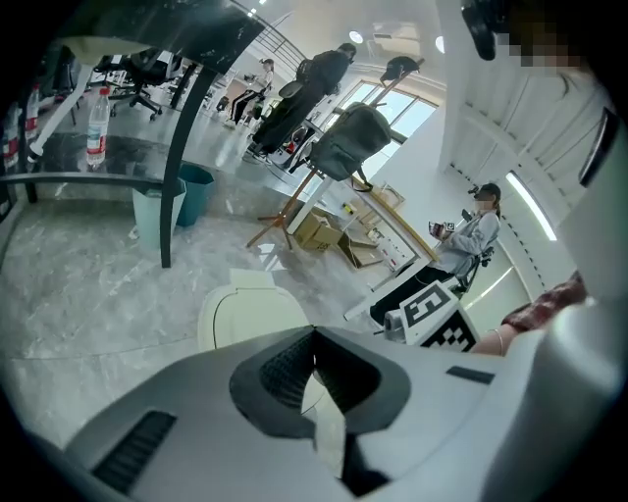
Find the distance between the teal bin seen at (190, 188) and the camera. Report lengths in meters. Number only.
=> 0.544
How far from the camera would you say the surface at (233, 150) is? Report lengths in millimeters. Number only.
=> 1197
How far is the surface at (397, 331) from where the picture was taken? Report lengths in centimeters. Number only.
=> 15.0
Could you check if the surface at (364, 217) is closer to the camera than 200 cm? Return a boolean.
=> False
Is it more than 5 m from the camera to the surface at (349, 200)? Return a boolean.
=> False
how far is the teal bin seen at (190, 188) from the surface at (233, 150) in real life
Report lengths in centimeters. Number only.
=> 99.7
